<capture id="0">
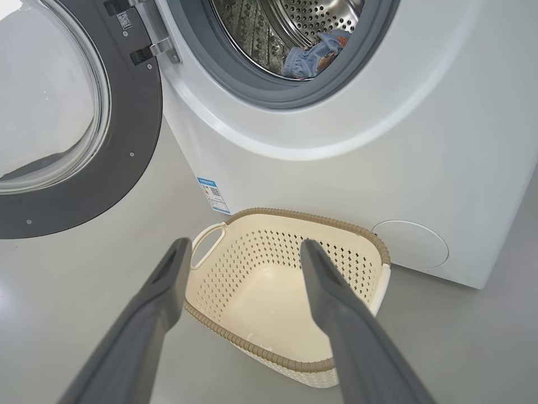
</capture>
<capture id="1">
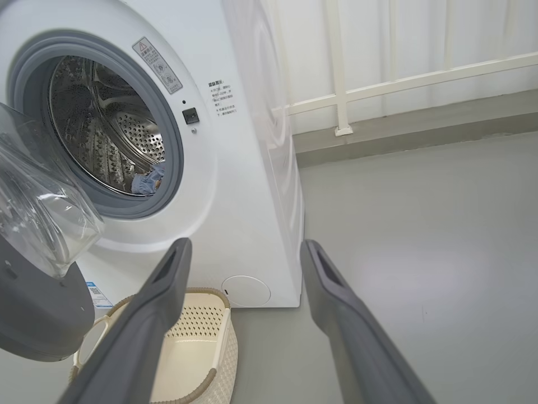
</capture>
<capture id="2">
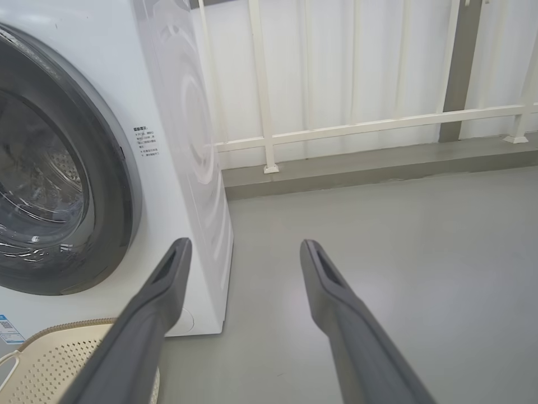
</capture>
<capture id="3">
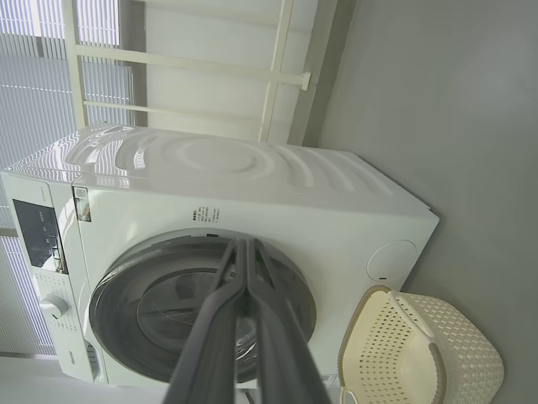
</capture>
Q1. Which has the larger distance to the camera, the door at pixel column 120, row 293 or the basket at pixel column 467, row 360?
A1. door

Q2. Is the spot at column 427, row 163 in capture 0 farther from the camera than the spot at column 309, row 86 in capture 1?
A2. No.

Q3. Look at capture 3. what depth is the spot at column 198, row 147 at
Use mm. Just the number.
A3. 639

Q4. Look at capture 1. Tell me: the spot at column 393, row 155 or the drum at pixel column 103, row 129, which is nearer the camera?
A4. drum at pixel column 103, row 129

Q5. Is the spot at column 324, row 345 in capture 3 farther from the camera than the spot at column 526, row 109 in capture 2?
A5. No.

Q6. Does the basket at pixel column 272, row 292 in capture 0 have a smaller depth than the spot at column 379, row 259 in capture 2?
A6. Yes.

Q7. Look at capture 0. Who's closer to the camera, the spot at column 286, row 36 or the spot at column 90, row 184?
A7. spot at column 90, row 184

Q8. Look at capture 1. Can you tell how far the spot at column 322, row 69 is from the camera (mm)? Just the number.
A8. 1032

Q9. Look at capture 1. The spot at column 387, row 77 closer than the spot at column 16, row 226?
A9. No.

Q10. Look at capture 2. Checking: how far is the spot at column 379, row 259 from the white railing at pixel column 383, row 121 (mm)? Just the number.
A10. 655

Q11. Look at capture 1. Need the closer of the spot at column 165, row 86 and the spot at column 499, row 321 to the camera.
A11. spot at column 165, row 86

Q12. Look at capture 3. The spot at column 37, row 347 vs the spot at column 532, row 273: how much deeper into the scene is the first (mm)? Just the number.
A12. 1397

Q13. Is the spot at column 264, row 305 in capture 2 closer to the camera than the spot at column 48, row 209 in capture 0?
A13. No.

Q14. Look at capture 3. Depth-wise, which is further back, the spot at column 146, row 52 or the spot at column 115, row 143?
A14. spot at column 146, row 52

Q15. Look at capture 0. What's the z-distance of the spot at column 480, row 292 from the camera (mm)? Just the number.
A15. 414

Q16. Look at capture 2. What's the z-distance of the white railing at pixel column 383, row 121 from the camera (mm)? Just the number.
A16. 1192

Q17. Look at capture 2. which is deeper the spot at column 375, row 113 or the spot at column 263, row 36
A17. spot at column 375, row 113

